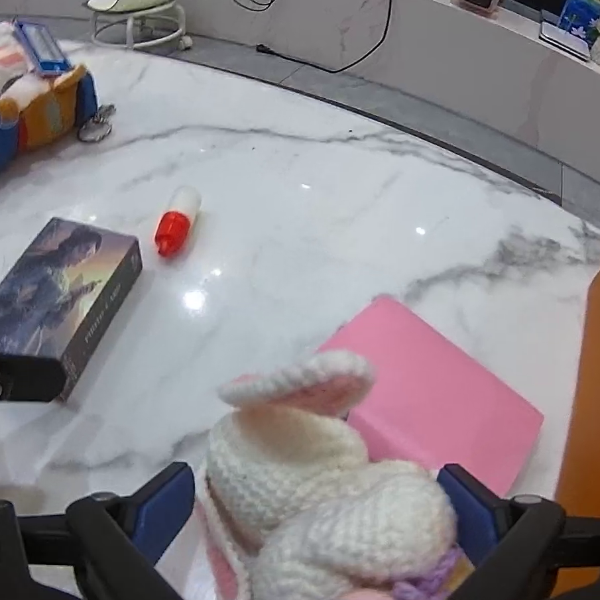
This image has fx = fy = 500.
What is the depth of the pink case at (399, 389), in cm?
22.1
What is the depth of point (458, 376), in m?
0.23
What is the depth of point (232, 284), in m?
0.26
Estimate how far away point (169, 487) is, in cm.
10.8
